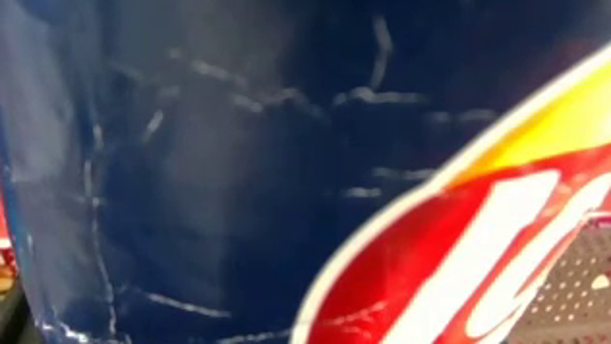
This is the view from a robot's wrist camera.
point x=490, y=70 z-depth (metres): 0.043
point x=227, y=136 to point x=466, y=66 dist (metres): 0.016
point x=227, y=136 or point x=6, y=267 farther away: point x=6, y=267
direct distance point x=246, y=172–point x=490, y=70 (metres): 0.017
point-to-point distance point x=149, y=290–point x=6, y=267 (metres): 0.615
